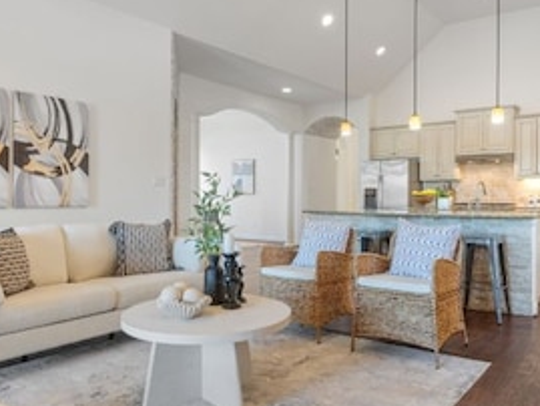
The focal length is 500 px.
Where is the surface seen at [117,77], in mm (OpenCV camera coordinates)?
(-1587, -1305, 5178)

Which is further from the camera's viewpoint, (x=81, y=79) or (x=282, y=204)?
(x=282, y=204)

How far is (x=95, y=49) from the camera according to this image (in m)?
4.98

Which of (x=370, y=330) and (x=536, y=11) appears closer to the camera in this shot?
(x=370, y=330)

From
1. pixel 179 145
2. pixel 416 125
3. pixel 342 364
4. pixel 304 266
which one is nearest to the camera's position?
pixel 342 364

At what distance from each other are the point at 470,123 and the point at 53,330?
7145 millimetres

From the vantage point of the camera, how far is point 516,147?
785cm

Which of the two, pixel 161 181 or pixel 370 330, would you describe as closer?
pixel 370 330

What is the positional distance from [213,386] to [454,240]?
1979mm

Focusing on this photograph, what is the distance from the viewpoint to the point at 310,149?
10.0 metres

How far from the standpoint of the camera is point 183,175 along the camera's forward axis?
23.4 feet

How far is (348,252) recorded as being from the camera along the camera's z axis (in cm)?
402

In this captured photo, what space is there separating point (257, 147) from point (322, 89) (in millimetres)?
2851

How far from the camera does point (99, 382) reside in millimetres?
2876

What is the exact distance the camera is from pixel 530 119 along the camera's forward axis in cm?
776

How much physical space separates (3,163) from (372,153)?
6480 mm

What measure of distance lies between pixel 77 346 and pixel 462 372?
2625mm

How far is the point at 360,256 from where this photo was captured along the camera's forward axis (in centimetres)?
370

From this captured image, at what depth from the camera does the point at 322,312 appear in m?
3.68

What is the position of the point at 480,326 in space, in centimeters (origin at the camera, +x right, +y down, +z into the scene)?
(177, 104, 418)

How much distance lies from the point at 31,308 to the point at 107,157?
2381mm

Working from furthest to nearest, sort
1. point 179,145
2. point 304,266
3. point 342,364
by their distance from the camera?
1. point 179,145
2. point 304,266
3. point 342,364

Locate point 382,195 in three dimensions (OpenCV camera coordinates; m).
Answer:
(1.96, -0.12, 8.70)
